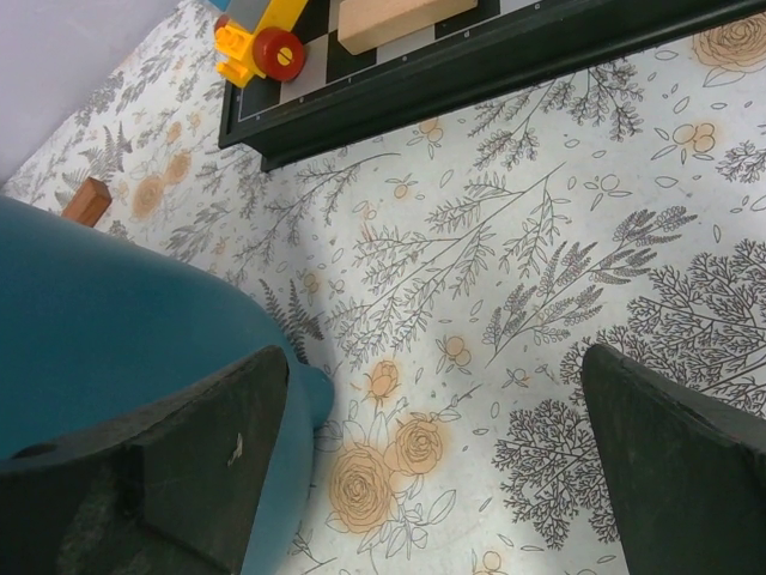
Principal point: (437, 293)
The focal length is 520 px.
Query: If the gripper's fingertips are the origin and the axes are the camera's (x right, y up, z backward), what are the yellow toy's coordinates in centimeters?
Result: (-9.6, 15.4, -14.1)
